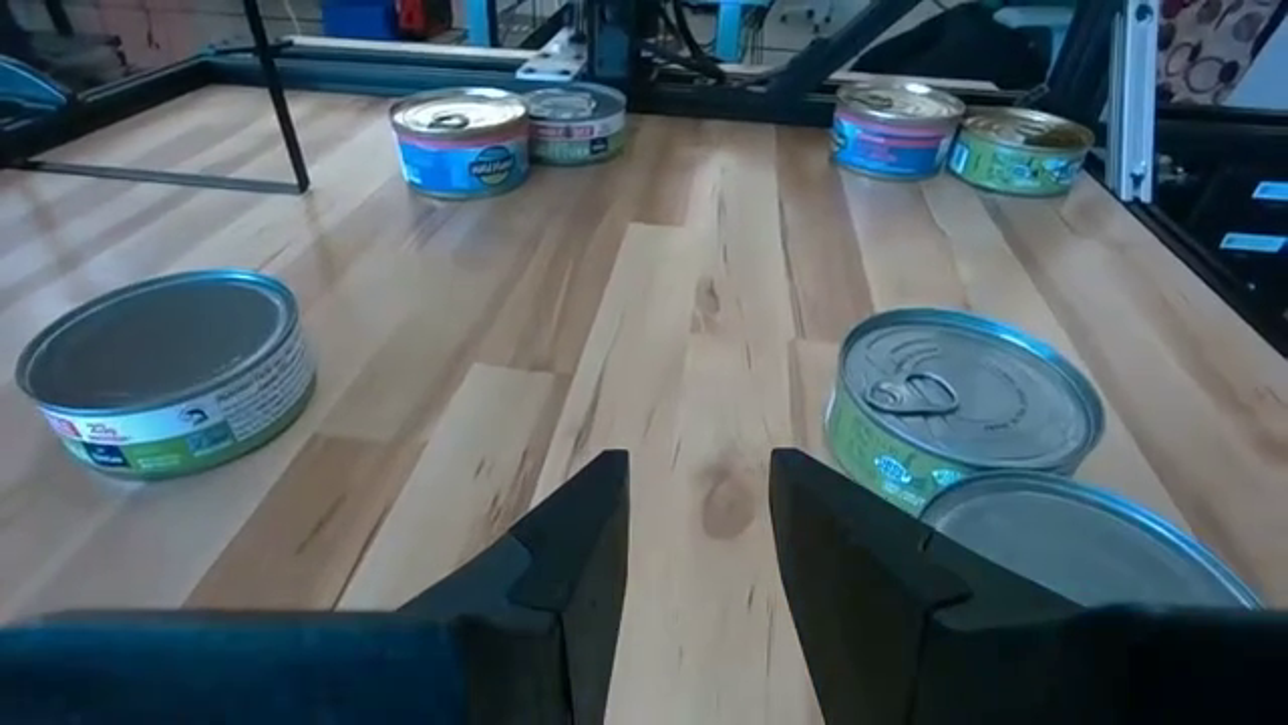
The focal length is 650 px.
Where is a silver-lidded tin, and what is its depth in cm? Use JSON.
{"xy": [457, 123], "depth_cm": 38.7}
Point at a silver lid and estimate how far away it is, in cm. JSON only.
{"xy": [1053, 526], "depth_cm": 17.6}
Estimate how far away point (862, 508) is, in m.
0.082
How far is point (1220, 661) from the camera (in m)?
0.036
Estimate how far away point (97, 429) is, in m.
0.203
